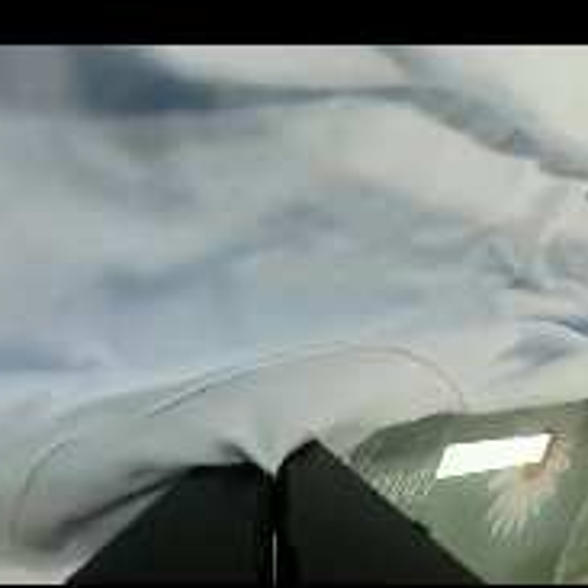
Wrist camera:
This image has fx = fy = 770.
- Can you tell how far pixel (534, 528) is from the camera in centimeters?
- 54.3 centimetres
- Does pixel (522, 470) fall at a range of less than 90 centimetres from the camera?
- yes
- Depth to pixel (409, 467), please. [centimeters]
- 41.2 centimetres
- From the camera, how far is pixel (515, 461) in centimeters?
- 49.2 centimetres
- How far does the camera sit from pixel (483, 528) in centimeters?
- 49.0 centimetres
- What's the distance to pixel (512, 541) from the camera position in centimeters?
- 52.5 centimetres
